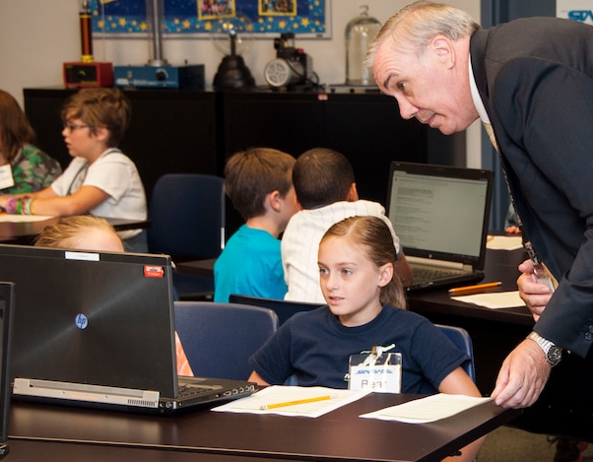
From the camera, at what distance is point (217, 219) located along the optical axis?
5.13 meters

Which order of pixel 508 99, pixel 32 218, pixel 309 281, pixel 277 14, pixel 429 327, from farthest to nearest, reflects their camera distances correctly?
pixel 277 14 → pixel 32 218 → pixel 309 281 → pixel 429 327 → pixel 508 99

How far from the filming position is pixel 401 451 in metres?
1.87

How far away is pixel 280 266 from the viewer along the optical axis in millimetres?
3650

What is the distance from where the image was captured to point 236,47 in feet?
21.3

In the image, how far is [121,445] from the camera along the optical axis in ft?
6.79

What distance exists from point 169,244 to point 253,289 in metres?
1.70

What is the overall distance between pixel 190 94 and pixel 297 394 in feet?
13.4

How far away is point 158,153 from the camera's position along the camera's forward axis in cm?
639

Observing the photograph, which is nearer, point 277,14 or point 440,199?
point 440,199

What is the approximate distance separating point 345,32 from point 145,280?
4310 millimetres

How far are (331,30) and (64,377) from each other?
14.2 ft

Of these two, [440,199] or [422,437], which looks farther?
[440,199]

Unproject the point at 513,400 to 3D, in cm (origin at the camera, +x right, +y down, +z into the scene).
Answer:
(37, 29, 193)

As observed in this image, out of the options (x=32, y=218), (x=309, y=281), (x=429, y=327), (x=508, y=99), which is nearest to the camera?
(x=508, y=99)

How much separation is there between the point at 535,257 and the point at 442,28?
1.52ft

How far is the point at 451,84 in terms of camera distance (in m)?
2.07

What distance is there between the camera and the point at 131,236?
4911 millimetres

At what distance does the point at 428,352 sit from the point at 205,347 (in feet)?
2.08

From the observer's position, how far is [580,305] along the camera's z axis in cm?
185

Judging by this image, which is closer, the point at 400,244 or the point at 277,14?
the point at 400,244

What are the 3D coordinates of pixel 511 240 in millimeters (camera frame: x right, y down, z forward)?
(822, 38, 4302)

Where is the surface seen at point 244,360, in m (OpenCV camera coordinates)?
(-0.13, 0.33, 2.92)
